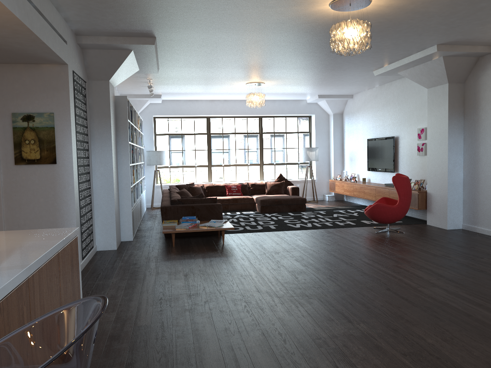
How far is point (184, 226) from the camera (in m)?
6.761
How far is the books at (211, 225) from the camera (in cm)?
684.0
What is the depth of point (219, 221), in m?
7.189
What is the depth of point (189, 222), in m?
7.167
